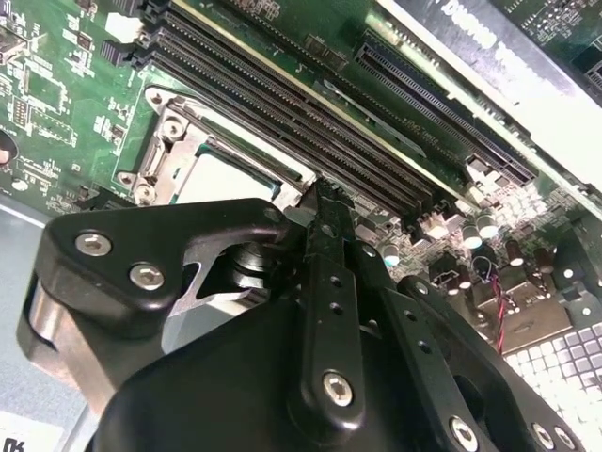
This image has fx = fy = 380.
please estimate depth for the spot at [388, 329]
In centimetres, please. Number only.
8.7

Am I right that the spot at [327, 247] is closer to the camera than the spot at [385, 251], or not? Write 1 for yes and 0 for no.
1

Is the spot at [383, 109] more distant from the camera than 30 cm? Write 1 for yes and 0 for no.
0

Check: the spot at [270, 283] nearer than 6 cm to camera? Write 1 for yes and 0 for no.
0

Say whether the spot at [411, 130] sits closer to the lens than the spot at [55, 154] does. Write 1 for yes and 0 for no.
1

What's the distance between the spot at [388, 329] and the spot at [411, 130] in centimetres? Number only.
9.5

